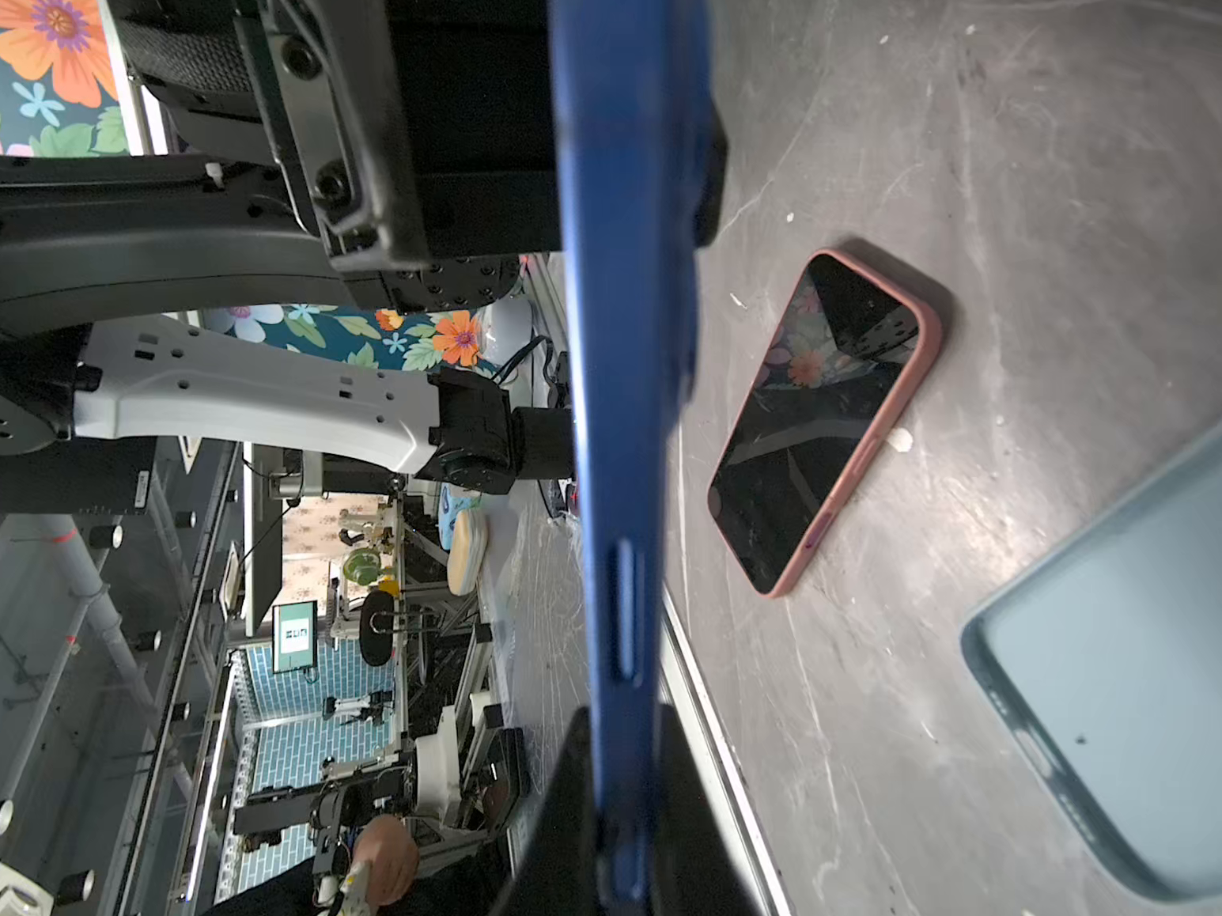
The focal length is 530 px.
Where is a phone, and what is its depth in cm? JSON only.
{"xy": [850, 354], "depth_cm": 21.9}
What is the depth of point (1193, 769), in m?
0.133
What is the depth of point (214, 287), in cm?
23.2
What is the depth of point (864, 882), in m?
0.218
